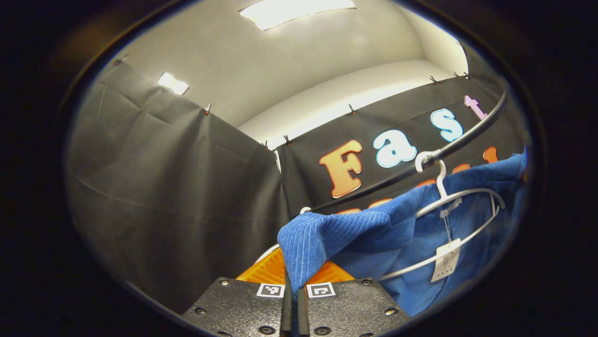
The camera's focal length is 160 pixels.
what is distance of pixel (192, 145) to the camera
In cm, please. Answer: 53.9 cm.
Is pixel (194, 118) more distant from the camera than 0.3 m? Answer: Yes.
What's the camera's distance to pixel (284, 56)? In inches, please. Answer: 51.7 in.
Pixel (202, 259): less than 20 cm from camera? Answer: No.
